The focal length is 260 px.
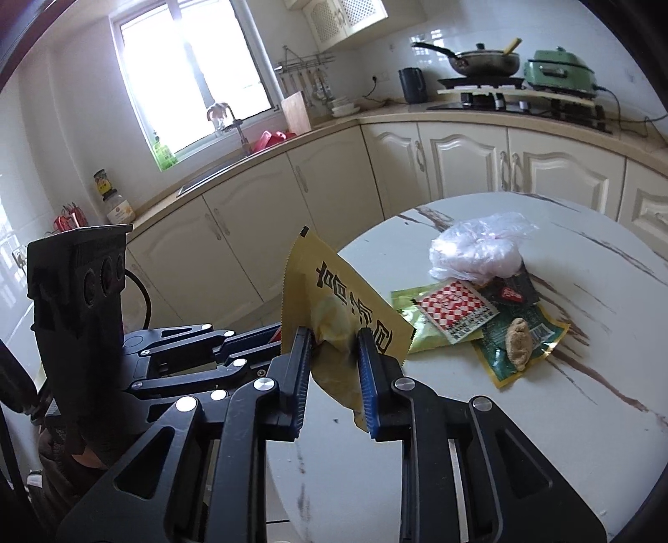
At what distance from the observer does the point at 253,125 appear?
4.801ft

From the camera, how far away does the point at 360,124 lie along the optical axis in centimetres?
122.3

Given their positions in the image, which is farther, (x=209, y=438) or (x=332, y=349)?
(x=332, y=349)

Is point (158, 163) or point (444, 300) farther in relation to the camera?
point (158, 163)

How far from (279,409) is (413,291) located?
0.217 meters

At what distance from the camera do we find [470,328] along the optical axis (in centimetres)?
19.9

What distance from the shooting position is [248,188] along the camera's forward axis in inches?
43.76

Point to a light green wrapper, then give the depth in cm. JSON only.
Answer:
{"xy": [433, 337], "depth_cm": 21.0}

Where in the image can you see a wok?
(484, 59)

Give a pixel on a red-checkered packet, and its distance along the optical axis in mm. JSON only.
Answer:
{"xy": [455, 309], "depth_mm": 216}

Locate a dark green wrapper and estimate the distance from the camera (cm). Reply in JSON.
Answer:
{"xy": [522, 347], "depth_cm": 16.4}

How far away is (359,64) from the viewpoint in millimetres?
1561

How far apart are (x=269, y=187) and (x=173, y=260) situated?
1.882 feet

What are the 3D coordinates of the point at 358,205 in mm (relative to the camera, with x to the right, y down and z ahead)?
(155, -368, 1454)

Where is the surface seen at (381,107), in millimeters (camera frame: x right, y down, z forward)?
(356, -1146, 1543)

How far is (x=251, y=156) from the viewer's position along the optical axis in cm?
112.7

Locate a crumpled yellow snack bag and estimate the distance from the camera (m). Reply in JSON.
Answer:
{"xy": [334, 293], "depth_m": 0.122}

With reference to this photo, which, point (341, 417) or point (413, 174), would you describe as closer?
point (341, 417)

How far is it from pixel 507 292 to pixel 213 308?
1.339 m

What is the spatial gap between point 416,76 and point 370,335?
164.5 centimetres

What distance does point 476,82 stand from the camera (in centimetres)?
66.6

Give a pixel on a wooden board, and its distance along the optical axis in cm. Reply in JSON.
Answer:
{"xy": [297, 112], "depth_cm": 127.1}

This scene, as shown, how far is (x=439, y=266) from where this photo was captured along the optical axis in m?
0.249
